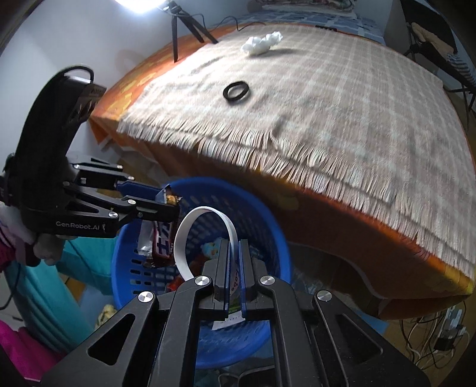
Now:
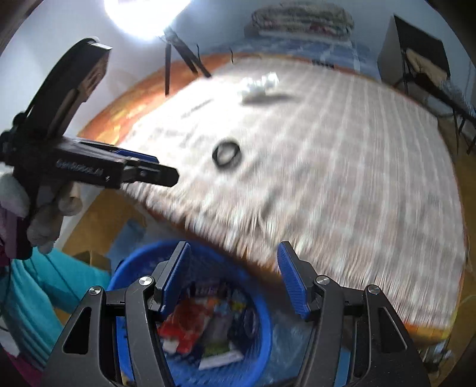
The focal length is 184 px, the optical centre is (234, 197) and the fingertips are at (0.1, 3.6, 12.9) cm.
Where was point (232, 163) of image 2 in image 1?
[243, 99]
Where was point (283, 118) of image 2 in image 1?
[289, 66]
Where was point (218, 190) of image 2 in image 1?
[229, 118]
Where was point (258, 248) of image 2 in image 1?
[271, 160]
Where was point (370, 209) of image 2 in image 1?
[379, 134]
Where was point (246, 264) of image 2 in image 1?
[259, 179]
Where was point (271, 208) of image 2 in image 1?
[281, 128]
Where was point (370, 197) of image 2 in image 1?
[378, 125]
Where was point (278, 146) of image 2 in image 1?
[284, 84]
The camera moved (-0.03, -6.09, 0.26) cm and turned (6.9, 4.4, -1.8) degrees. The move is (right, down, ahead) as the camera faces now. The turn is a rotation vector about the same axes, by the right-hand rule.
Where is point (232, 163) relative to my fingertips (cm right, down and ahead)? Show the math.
Match in image 1: (243, 99)
Lens distortion: too large to triangulate
Estimated depth ≈ 23.1 cm
Right of the camera ≈ -0.1 cm
Down from the camera ≈ -4.3 cm
Offset = (right, down, depth) - fingertips = (-0.1, -4.3, 23.1) - (0.1, 3.6, 12.9) = (-0.2, -7.9, 10.2) cm
Would the fingertips close on that exact spot? no
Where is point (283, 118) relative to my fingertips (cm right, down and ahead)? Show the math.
Match in image 1: (289, 66)
Lens distortion: too large to triangulate
Estimated depth ≈ 26.5 cm
Right of the camera ≈ 7.9 cm
Down from the camera ≈ -12.5 cm
Offset = (right, down, depth) - fingertips = (7.9, -12.5, 26.5) - (0.1, 3.6, 12.9) = (7.8, -16.1, 13.6) cm
Would the fingertips close on that exact spot? no
